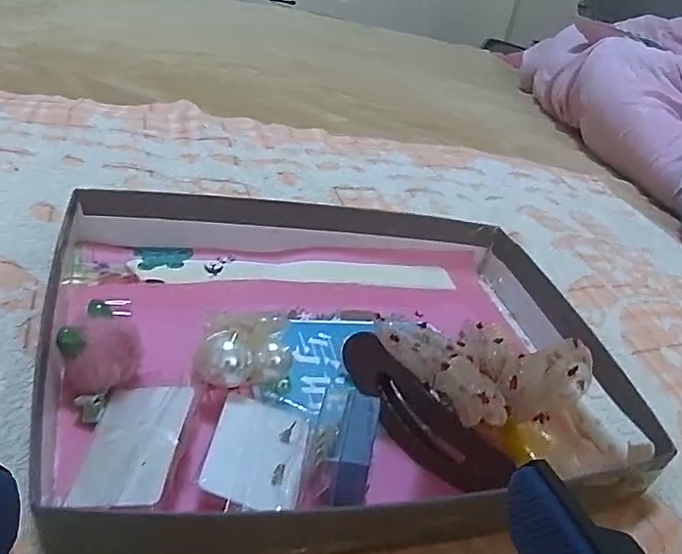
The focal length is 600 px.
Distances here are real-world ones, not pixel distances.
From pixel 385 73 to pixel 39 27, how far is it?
2.057 ft

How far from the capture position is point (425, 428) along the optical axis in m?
0.271

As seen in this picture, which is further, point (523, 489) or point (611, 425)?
point (611, 425)

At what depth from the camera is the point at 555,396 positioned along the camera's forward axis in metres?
0.247

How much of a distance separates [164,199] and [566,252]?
361mm

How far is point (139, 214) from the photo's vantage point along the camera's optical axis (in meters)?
0.354

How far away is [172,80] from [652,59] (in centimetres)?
79.0

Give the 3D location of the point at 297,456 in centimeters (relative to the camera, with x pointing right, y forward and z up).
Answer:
(-1.7, 23.9, -7.3)

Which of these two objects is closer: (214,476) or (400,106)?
(214,476)

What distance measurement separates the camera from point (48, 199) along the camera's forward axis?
384 millimetres

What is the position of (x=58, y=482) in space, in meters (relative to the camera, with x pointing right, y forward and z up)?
(-0.109, 0.207, -0.080)

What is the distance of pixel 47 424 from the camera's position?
206mm

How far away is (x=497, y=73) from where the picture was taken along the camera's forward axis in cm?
154.1

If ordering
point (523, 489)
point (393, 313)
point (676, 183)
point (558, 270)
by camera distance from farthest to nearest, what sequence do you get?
1. point (676, 183)
2. point (558, 270)
3. point (393, 313)
4. point (523, 489)

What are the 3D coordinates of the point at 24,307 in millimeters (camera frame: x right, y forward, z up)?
(-166, 288, -15)

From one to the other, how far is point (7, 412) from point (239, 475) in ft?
0.354

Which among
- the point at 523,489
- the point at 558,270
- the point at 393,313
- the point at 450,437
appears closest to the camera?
the point at 523,489

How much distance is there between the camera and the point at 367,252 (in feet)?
1.367

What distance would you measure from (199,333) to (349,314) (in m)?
0.095

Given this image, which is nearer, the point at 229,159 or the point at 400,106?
the point at 229,159

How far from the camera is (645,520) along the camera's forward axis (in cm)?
27.2

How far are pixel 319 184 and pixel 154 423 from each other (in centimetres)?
31.3

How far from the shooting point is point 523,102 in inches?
50.18
